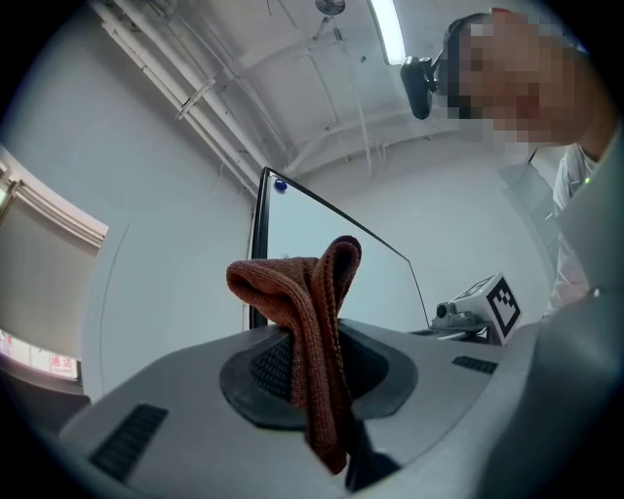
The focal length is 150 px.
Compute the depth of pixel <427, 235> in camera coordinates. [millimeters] 1248 millimeters
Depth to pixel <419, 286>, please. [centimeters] 113 centimeters
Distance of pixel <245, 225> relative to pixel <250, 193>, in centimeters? 48 centimeters
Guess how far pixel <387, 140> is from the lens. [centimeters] 146 centimeters
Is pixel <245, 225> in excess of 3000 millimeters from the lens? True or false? false
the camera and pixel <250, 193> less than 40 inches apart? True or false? false
